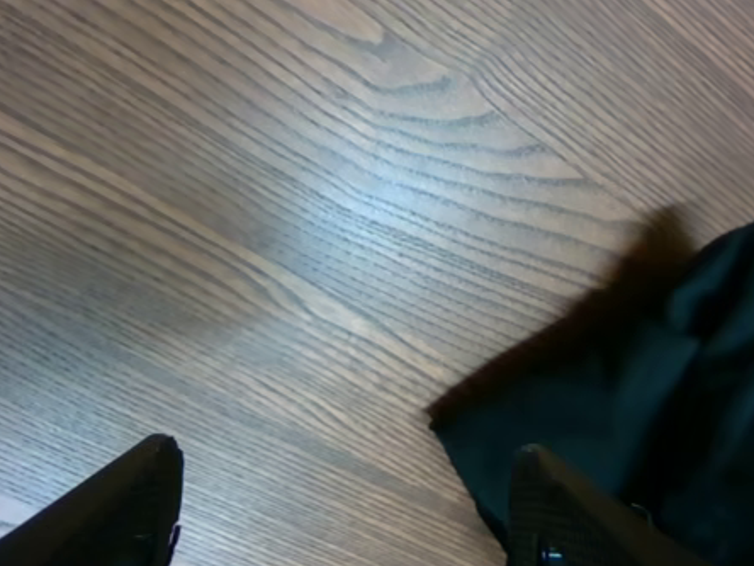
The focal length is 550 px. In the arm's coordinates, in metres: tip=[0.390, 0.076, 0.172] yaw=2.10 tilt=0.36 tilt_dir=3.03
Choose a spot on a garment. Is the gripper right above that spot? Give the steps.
Garment: at (724, 386)
Spot straight below the gripper: (267, 276)
Error right in the picture ≈ 0.214 m
Error up in the picture ≈ -0.050 m
Picture right, in the arm's axes = (cos(yaw), sin(yaw)) = (cos(2.10), sin(2.10)) = (-0.505, 0.863)
Picture up, in the arm's axes = (-sin(yaw), cos(yaw)) = (-0.863, -0.505)
Move = error right * picture right + error up * picture up = 0.214 * (-0.505, 0.863) + (-0.050) * (-0.863, -0.505) = (-0.065, 0.210) m
Goal = tip + move = (0.390, 0.076) + (-0.065, 0.210) = (0.325, 0.286) m
Length of the move = sqrt((-0.065)^2 + 0.210^2) = 0.220 m
Lined up (within 0.02 m)? 0.220 >= 0.02, so no
